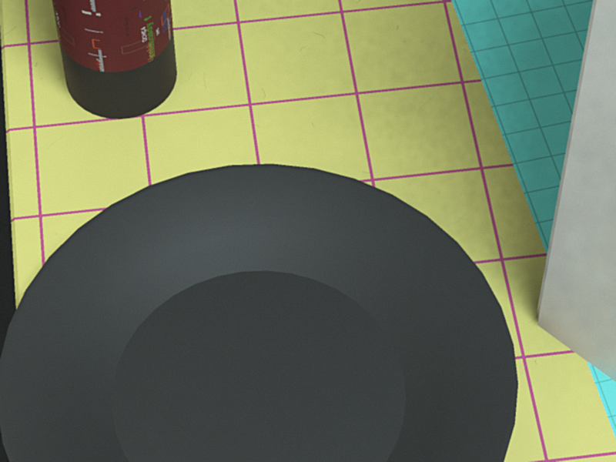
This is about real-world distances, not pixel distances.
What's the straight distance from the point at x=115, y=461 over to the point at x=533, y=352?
Around 210 mm

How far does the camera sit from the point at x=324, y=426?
Around 932 mm

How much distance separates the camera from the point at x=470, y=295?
Around 954 mm

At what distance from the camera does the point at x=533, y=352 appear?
Around 959 mm

